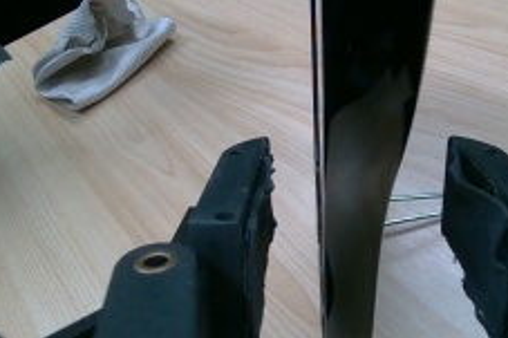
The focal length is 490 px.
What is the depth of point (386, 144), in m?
0.069
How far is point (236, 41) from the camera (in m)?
0.405
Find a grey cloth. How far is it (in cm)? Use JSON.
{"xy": [108, 41], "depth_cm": 40.8}
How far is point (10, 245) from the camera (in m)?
0.286
